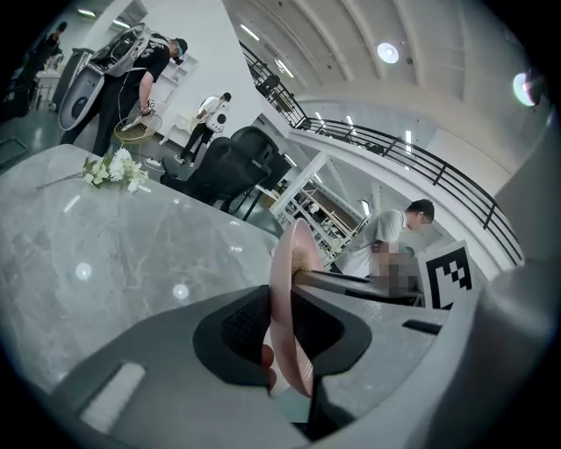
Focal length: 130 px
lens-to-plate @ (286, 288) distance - 0.1 metres.
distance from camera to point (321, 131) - 3.9 metres.
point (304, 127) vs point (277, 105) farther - Point (304, 127).
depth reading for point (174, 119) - 1.8 metres.
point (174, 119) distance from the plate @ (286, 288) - 3.5 metres.
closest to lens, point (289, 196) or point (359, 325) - Point (359, 325).
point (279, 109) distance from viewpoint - 3.9 metres.
